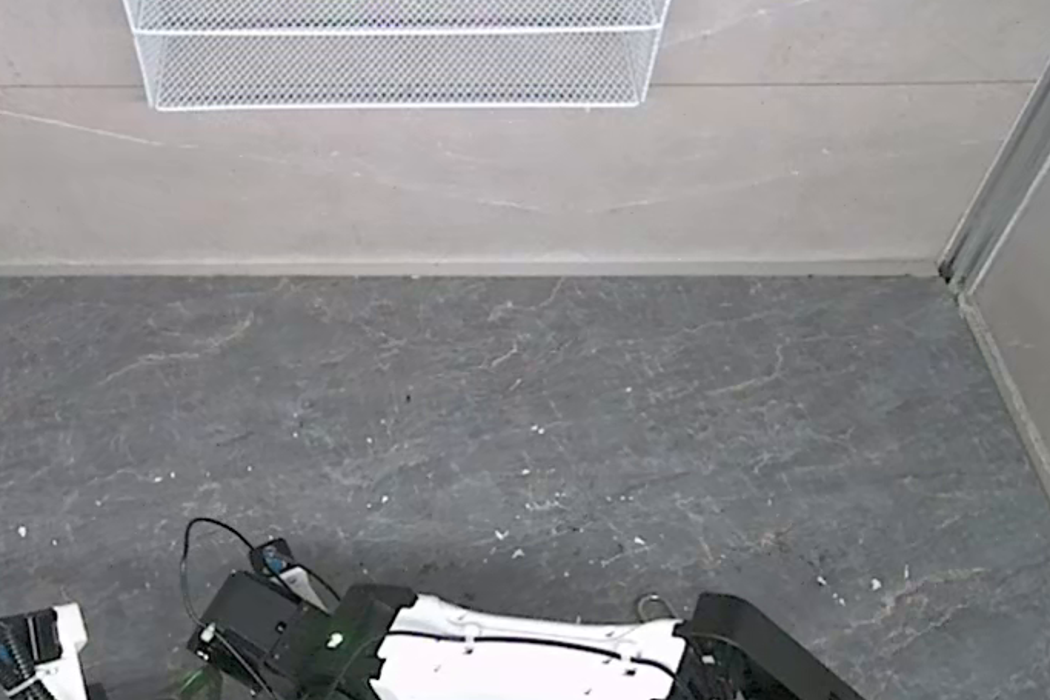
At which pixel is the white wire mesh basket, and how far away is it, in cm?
(234, 22), 102.3 cm
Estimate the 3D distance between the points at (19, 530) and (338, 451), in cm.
30.3
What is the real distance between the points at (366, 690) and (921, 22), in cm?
83.1
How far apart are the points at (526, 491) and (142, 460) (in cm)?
36.7
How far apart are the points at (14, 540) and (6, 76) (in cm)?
44.2
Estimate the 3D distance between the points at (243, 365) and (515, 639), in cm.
61.5
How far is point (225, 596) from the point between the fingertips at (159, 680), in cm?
10.6
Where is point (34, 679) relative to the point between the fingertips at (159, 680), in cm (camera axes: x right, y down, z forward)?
-4.5, -3.7, -13.2
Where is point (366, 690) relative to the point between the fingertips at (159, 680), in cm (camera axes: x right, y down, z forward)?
14.4, -3.3, -13.9
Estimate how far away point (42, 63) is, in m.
1.06
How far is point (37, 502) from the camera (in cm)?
104.4
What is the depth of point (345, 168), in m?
1.17
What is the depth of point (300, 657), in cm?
70.3
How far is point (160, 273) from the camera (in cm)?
123.4
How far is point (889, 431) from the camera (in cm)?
110.3
